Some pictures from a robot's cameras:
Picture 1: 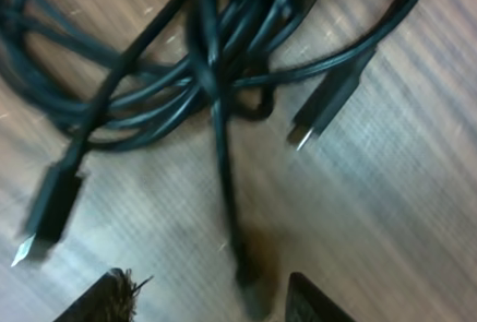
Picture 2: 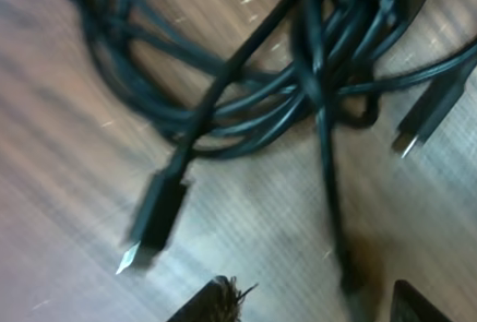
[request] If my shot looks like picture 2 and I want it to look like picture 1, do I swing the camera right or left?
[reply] right
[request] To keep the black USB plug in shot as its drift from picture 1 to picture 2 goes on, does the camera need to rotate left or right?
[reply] right
